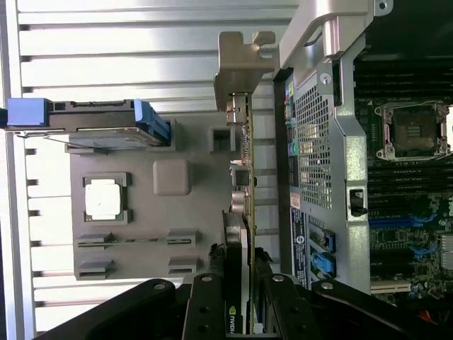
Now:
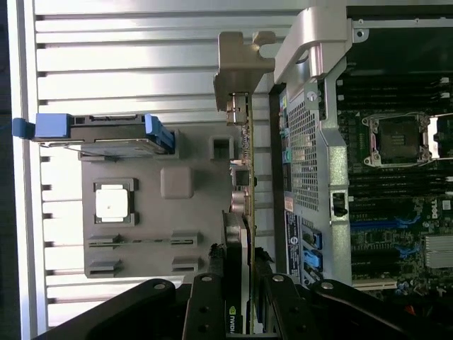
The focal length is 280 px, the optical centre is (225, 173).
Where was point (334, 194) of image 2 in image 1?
[351, 191]
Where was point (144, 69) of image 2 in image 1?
[139, 54]
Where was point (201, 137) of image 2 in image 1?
[199, 127]
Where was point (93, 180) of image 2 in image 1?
[83, 174]
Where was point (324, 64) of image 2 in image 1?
[341, 41]
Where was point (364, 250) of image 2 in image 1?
[375, 250]
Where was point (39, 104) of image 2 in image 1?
[23, 91]
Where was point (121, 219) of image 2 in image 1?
[113, 217]
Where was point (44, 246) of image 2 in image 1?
[31, 246]
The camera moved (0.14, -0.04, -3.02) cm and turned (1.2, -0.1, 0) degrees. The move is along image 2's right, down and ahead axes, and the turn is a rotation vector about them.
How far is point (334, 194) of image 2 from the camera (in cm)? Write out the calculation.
Same point in image 1: (351, 191)
Lens distortion: small
With the camera's turn undone = (351, 191) rotated by (-1.2, 0.1, 0) degrees = (352, 197)
Disparity in x = 352 - 334 = 18 px
Pixels from centre = 352 - 225 = 127 px
Depth = (focal length · move right - pixels from centre · move ahead) / disparity = (280 · 0.14 - 127 · (-3.02)) / 18 = (39.2 - (-383.54)) / 18 = 422.74 / 18 = 23.5 cm
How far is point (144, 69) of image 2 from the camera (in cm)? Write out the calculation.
Same point in image 1: (139, 54)
Lens distortion: small
With the camera's turn undone = (139, 54) rotated by (-1.2, 0.1, 0) degrees = (140, 61)
Disparity in y = 61 - 69 = -8 px, too small to triangulate
Estimated depth ≈ 39.9 cm
